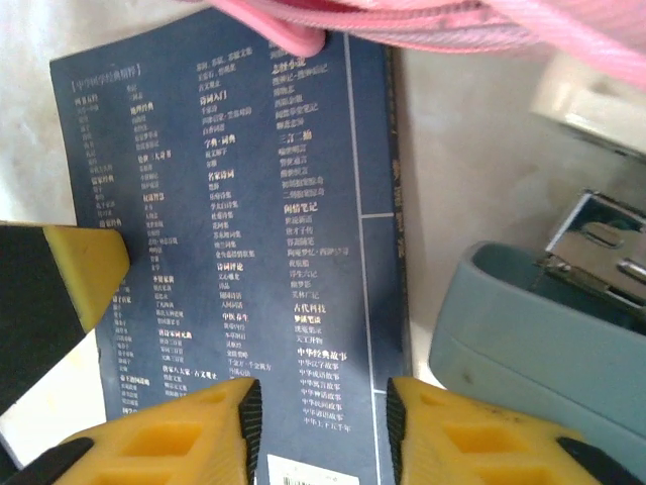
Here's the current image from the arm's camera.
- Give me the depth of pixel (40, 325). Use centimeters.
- 11.3 cm.
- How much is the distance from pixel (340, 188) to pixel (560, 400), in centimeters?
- 7.2 cm.
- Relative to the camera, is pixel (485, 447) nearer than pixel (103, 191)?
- Yes.
